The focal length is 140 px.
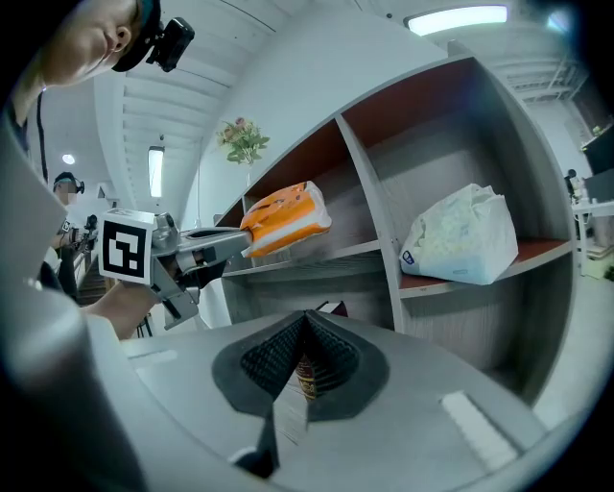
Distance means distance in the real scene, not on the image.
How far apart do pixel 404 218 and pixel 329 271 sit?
20.9cm

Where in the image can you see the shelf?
[385,192]

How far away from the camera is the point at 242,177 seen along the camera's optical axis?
65.0 centimetres

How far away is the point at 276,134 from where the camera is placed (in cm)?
46.2

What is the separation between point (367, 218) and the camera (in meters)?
0.299

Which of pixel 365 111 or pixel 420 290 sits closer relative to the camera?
pixel 420 290

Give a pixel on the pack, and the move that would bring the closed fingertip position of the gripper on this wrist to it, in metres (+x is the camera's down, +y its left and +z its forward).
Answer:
(282, 220), offset (-0.081, 0.026, 0.077)

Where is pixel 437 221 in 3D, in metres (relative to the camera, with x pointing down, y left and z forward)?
(-0.025, -0.154, 0.137)

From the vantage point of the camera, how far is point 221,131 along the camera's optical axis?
39.0cm

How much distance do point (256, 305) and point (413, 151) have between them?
74.6cm

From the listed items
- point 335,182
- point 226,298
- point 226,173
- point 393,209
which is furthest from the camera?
point 226,173

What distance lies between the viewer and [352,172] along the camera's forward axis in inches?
12.22

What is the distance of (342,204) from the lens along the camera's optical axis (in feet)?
1.097

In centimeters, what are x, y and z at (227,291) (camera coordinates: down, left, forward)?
(20.9, 33.9, 55.1)

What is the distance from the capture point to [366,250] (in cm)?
18.3

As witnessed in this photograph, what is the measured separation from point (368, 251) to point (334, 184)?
0.224 metres

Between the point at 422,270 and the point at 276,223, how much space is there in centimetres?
19.6

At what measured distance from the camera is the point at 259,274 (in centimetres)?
55.8
